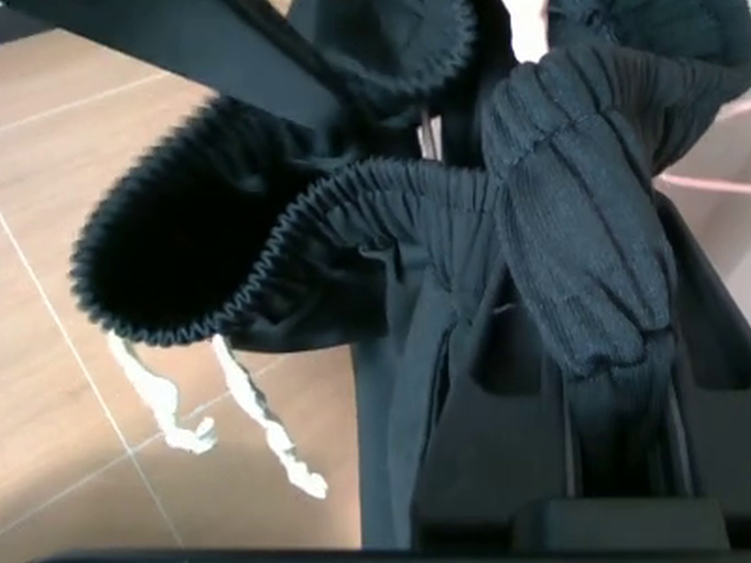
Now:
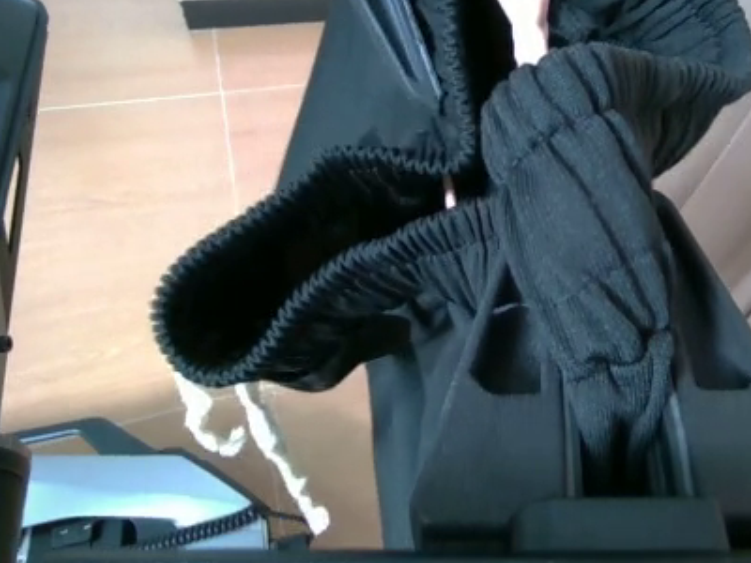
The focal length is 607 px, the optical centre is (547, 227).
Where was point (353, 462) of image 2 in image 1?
[259, 491]
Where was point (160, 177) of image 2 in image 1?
out of view
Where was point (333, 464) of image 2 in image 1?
[237, 501]
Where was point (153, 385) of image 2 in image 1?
out of view
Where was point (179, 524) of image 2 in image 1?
out of view
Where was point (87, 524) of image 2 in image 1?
out of view
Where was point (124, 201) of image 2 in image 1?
out of view
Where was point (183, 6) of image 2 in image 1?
out of view
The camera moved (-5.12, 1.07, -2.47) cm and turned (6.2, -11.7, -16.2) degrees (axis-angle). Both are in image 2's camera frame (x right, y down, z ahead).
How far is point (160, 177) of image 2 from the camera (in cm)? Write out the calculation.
In image 1: out of view, so can't triangulate
Estimated depth ≈ 133.1 cm
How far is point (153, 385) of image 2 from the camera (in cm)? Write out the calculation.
In image 1: out of view, so can't triangulate
Estimated depth ≈ 108.2 cm
